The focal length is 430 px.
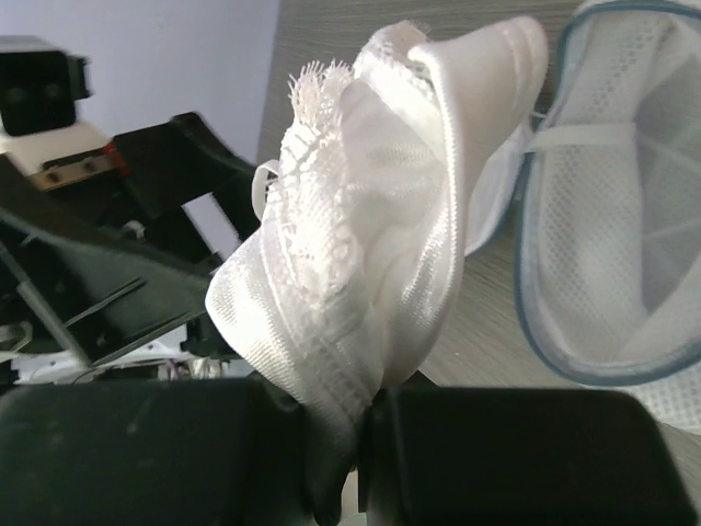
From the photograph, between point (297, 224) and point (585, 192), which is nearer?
point (297, 224)

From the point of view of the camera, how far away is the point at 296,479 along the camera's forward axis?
67mm

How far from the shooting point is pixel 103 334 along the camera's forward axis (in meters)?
0.194

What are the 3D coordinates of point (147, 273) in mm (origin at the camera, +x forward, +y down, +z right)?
(175, 4, -84)

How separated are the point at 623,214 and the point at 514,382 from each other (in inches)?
5.33

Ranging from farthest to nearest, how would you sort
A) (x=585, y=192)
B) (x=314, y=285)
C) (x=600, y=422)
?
(x=585, y=192) → (x=314, y=285) → (x=600, y=422)

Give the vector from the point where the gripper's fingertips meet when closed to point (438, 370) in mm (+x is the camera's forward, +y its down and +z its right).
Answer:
(218, 75, 77)

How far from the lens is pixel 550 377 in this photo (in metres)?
0.278

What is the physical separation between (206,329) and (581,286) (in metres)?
0.346

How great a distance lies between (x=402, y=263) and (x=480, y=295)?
10.36 inches

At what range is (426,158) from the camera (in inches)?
3.53

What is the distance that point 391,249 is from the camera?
8.2 centimetres

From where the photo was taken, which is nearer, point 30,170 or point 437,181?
point 437,181

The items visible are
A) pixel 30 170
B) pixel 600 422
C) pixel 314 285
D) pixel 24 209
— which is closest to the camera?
pixel 600 422

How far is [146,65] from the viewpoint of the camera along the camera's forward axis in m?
0.641

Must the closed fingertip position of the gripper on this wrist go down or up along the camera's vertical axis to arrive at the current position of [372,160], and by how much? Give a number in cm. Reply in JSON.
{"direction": "up", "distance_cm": 3.8}

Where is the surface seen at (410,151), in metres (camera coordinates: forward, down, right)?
(0.089, -0.023, 0.012)

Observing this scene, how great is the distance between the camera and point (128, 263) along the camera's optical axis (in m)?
0.175

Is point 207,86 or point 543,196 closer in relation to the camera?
point 543,196

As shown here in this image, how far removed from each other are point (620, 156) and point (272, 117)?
0.582 m

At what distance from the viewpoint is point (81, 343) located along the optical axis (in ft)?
0.615

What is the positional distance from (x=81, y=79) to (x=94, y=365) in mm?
157

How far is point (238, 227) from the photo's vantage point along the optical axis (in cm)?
27.7

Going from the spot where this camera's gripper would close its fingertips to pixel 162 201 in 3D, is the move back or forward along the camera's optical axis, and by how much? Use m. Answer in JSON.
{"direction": "forward", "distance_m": 0.095}

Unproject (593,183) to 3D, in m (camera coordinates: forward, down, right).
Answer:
(0.246, -0.046, 0.139)

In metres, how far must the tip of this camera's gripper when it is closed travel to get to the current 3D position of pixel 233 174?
0.147

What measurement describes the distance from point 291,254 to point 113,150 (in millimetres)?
212
